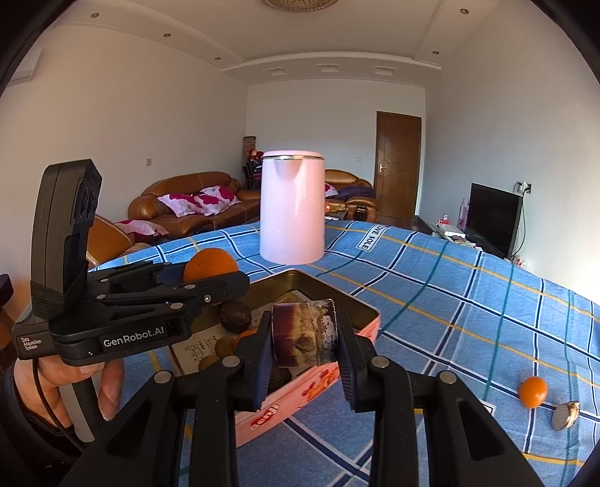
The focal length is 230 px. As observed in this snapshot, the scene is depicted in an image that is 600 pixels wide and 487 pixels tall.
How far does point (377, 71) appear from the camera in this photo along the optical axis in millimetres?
2854

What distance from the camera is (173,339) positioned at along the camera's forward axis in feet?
0.328

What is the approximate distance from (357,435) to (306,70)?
460.1 centimetres

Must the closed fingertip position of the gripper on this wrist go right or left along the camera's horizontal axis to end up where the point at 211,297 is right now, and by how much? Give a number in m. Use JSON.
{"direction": "left", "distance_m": 0.059}

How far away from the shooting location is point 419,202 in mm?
4020

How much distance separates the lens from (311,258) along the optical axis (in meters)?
0.459

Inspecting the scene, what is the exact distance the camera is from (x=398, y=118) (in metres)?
3.477

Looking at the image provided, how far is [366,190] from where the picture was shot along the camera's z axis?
351.3 cm

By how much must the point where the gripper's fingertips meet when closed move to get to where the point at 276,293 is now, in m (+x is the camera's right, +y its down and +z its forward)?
(-0.039, 0.014, 0.195)

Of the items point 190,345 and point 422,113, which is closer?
point 190,345

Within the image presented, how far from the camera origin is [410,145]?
3.640m

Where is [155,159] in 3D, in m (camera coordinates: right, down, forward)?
(-1.844, -1.232, 2.256)

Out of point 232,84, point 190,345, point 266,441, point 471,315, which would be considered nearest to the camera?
point 266,441

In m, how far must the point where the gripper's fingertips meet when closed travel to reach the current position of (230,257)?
0.084

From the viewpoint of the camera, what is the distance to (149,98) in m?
1.830

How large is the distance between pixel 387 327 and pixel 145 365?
0.967ft

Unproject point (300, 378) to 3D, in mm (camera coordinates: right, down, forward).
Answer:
(-2, 89, 155)

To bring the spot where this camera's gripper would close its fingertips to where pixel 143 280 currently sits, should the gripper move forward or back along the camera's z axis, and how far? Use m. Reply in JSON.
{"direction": "forward", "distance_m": 0.029}

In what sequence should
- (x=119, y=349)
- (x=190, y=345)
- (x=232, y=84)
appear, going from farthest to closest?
(x=232, y=84) → (x=190, y=345) → (x=119, y=349)

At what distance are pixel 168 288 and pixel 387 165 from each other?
4495mm

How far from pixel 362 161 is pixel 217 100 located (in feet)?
9.354

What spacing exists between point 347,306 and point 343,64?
4.166 m

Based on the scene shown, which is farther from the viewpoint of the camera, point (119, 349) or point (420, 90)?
point (420, 90)

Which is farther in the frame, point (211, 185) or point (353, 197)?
point (353, 197)

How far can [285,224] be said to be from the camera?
425 mm

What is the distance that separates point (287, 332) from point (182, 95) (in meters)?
3.659

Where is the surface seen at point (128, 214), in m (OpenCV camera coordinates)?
(-1.950, -0.488, 2.014)
